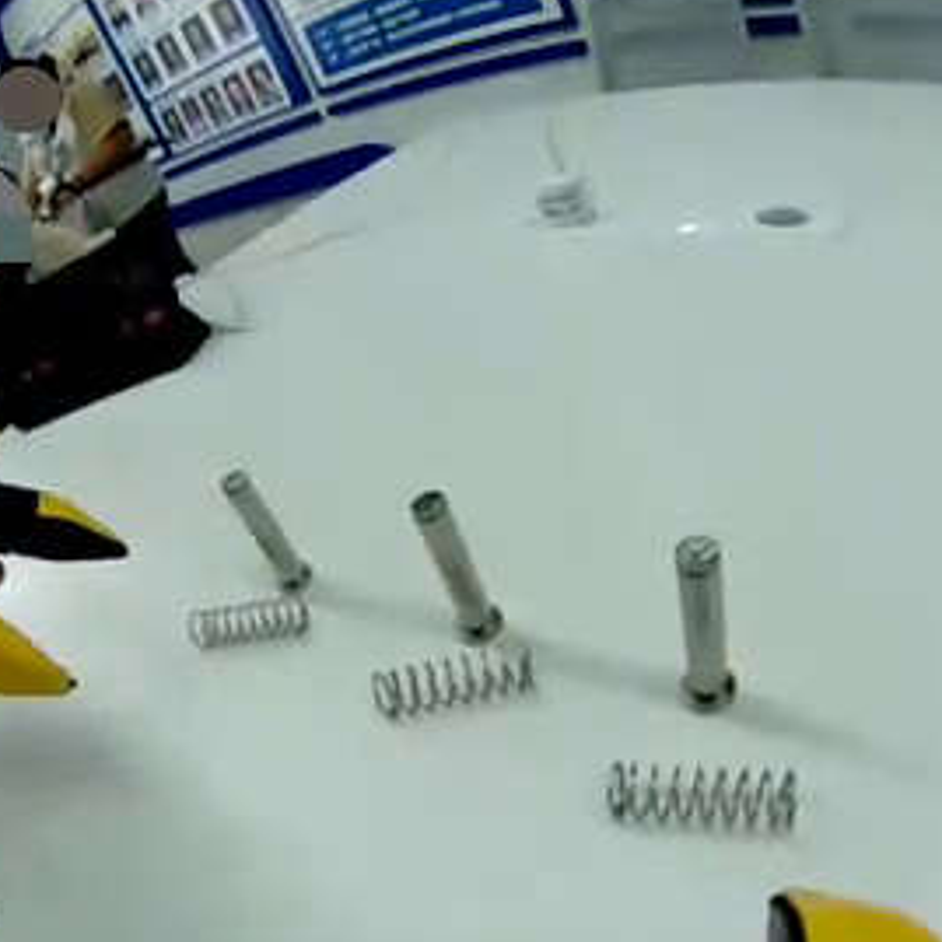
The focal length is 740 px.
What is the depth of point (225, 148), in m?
3.081
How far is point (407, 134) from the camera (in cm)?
248.7
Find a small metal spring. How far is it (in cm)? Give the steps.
Pixel: (495, 674)
Edge pixels: (377, 698), (531, 665)
Size in the image = √((531 − 377)² + (698 − 665)²) = 157 px
Actual size ≈ 5.3 cm
Depth = focal length × actual size ÷ size in the image = 740 × 5.3 ÷ 157 = 25.0 cm
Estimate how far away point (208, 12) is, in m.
2.468
